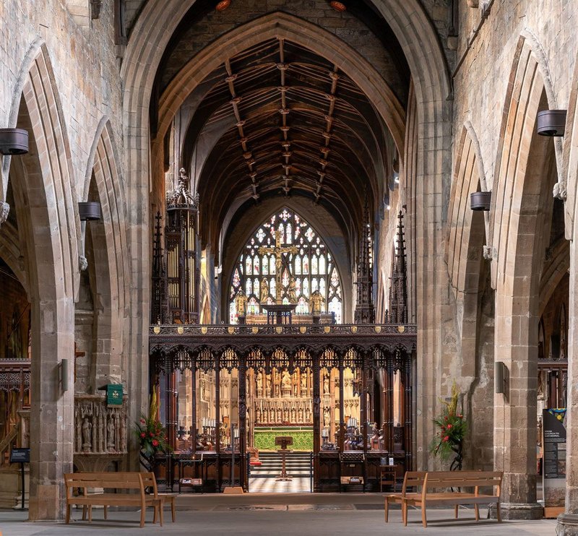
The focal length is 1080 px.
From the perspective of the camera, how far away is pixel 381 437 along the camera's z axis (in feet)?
83.9

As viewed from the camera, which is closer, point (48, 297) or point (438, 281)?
point (48, 297)

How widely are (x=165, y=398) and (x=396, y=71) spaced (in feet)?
30.4

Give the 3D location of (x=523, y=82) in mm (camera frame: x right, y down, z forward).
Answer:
(3120, -2466, 14320)

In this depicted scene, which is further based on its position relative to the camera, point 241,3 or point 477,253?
point 241,3

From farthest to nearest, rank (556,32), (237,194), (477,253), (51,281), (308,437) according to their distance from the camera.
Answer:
(237,194) → (308,437) → (477,253) → (51,281) → (556,32)

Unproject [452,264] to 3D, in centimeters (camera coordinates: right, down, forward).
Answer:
(306, -7, 2009)

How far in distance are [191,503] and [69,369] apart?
173 inches

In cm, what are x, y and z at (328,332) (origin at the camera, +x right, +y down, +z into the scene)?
(79, 129, 2147)

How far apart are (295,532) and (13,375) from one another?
8153 millimetres

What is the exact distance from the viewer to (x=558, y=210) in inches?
856

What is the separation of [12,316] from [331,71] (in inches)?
425

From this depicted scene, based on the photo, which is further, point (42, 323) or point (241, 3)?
point (241, 3)

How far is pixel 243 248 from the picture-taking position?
47469mm

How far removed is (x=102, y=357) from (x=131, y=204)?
3093 mm

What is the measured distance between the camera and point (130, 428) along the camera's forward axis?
20.2 metres

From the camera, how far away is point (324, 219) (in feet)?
156

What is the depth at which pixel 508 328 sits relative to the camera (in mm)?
15055

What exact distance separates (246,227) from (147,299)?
2653 centimetres

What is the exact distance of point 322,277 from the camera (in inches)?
1901

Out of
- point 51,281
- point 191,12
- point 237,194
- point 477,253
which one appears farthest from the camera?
point 237,194

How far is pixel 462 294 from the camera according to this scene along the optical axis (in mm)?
19672

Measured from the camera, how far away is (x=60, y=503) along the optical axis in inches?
583
